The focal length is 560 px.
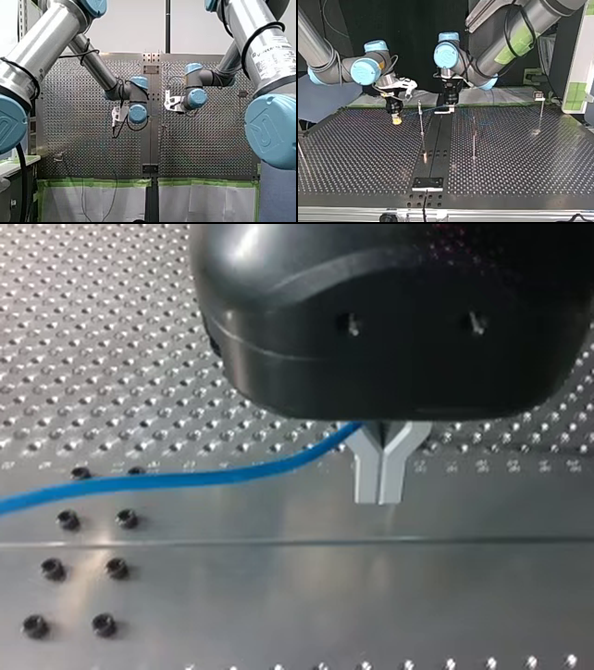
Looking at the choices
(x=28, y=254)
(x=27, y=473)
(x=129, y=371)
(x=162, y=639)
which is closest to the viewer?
(x=162, y=639)

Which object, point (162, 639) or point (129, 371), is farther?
point (129, 371)

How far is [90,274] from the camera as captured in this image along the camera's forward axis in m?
0.477

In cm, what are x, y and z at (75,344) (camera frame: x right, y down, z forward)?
(-15.6, -7.3, 41.6)

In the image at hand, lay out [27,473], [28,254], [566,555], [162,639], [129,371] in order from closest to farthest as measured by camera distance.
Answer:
[162,639] → [566,555] → [27,473] → [129,371] → [28,254]

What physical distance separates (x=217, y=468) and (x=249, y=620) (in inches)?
3.92

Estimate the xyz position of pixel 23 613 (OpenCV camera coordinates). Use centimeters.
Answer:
(-12.7, 7.8, 27.2)

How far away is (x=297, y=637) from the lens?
0.265m

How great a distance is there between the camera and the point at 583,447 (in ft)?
1.179

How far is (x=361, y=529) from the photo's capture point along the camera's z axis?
310 millimetres

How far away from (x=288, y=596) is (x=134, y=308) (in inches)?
10.73

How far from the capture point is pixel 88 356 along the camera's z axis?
15.90 inches

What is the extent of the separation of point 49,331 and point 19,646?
242 millimetres

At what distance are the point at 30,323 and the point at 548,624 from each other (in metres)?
0.395

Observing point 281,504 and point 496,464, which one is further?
point 496,464

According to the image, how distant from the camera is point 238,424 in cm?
36.4

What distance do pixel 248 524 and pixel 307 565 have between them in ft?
0.136

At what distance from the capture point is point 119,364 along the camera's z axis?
1.312ft

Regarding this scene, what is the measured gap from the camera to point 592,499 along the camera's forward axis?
1.081 feet

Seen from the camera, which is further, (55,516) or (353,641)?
(55,516)

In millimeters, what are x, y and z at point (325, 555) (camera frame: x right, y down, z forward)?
(15, 58, 297)

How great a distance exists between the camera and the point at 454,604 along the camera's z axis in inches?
11.00

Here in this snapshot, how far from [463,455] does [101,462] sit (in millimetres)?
219
